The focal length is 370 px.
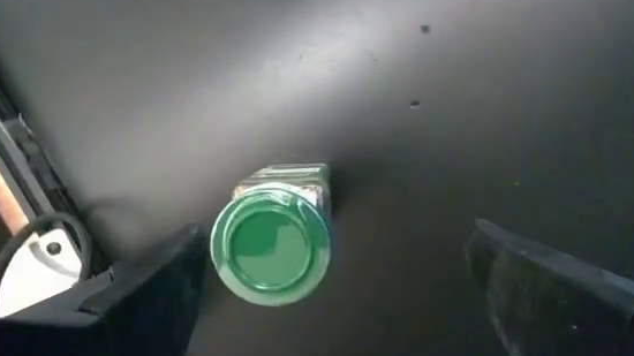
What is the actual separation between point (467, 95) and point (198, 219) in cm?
18.6

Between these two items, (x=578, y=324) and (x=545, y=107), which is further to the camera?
(x=545, y=107)

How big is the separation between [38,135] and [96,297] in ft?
0.79

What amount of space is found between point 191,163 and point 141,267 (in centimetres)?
17.4

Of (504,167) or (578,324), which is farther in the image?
(504,167)

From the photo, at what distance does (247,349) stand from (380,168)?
15.3 cm

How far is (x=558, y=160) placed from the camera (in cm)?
22.8

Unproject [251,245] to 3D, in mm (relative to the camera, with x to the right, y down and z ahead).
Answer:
(-23, 24, 131)

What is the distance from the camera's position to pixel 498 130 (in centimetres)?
22.8

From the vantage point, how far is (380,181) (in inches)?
9.24

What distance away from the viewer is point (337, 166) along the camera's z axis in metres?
0.23

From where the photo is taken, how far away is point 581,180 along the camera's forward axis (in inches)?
9.03

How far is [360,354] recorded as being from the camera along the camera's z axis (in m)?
0.25

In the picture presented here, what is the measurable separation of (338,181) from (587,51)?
0.16 meters

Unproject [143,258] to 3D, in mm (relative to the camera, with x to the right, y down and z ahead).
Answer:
(-37, 17, 79)

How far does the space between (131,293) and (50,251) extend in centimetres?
21.1

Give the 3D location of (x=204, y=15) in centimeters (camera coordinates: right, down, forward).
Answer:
(-7.0, -10.1, 22.8)

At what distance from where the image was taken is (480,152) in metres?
0.23

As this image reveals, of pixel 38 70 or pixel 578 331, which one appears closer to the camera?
pixel 578 331

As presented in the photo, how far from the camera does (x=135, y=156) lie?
0.24m

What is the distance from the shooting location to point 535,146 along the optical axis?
0.23 meters
